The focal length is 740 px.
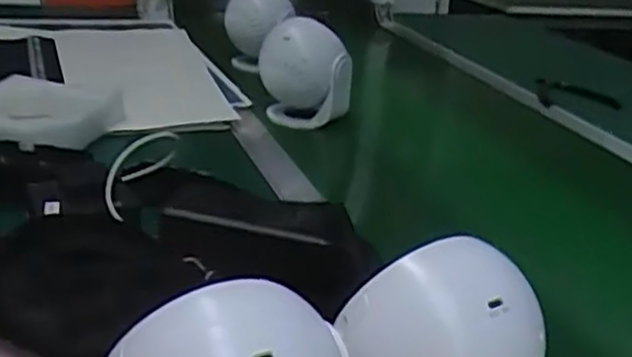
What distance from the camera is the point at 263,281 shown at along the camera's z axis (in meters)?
0.331

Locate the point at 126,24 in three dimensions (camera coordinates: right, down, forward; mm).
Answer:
(-327, -267, 1295)

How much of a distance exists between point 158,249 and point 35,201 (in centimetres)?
15.2

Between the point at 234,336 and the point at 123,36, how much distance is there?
1073mm

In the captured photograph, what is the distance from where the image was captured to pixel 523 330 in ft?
1.141

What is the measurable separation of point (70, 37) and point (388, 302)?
41.80 inches

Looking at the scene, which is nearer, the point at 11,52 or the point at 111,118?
the point at 111,118

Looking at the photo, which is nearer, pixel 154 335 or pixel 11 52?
pixel 154 335

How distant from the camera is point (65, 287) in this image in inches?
19.67

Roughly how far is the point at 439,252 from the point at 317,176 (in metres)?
0.702

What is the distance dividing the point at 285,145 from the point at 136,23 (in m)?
0.525

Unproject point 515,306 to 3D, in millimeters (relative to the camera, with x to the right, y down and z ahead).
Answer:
(93, 60, 346)

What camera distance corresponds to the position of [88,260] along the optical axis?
510mm

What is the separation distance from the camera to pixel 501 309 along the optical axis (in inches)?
13.55

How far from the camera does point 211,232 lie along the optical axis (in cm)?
52.0

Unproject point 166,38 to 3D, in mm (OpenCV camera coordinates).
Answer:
(-262, -244, 1311)

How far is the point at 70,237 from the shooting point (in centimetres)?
53.0

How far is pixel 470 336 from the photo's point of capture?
34.1 cm

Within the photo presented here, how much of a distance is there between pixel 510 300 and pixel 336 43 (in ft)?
1.822

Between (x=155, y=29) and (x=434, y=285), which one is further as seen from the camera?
(x=155, y=29)

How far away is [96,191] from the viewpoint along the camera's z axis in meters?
0.577

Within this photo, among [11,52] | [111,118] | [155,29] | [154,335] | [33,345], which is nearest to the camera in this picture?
[154,335]

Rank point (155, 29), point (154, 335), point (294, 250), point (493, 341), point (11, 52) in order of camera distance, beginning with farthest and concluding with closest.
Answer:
1. point (155, 29)
2. point (11, 52)
3. point (294, 250)
4. point (493, 341)
5. point (154, 335)
